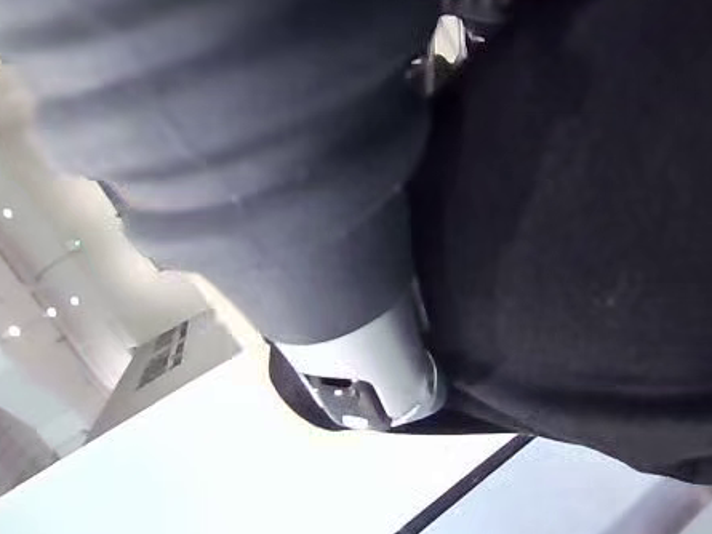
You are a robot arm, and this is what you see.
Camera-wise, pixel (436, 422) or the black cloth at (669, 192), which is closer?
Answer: It's the black cloth at (669, 192).
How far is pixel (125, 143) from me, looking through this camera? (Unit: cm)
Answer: Approximately 5.3 centimeters.
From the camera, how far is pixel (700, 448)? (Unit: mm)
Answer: It's 76 millimeters away.
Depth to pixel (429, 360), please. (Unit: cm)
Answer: Close to 8.3 centimeters.
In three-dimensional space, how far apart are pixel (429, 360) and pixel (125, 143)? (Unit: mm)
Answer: The distance is about 56 millimeters.
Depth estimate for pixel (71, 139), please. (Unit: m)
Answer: Pixel (71, 139) sits about 0.053 meters away.
